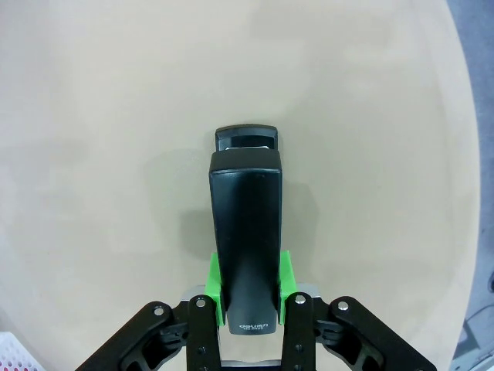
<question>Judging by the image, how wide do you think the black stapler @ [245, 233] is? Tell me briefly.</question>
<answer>The black stapler @ [245, 233] is approximately 25 millimetres in width.</answer>
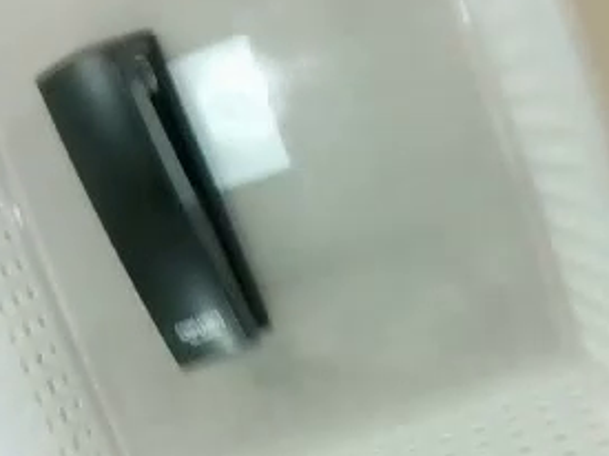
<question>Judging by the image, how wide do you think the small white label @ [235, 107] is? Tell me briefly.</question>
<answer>The small white label @ [235, 107] is approximately 33 millimetres in width.</answer>
